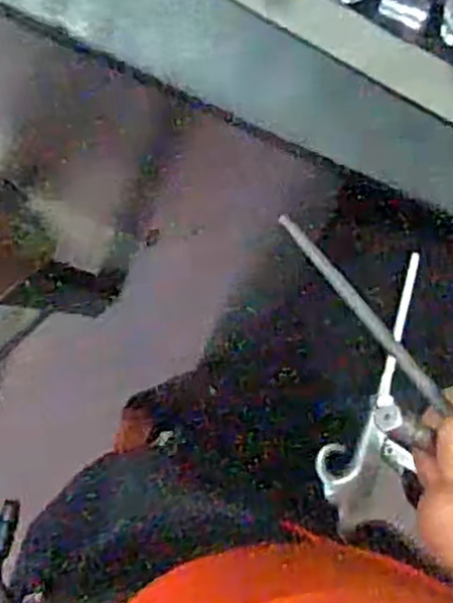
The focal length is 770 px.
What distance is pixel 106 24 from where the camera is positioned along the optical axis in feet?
1.36

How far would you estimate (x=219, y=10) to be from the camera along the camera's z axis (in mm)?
405

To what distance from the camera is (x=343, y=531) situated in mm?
433

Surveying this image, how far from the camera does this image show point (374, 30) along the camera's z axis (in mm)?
386

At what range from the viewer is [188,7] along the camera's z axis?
16.05 inches

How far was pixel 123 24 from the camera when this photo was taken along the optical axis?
41.3cm

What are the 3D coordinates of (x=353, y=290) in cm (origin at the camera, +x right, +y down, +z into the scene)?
(5.7, -0.5, 33.7)

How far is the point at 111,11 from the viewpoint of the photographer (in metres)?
0.41

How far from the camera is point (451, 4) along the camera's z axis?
0.37 m

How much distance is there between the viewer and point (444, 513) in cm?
26.7
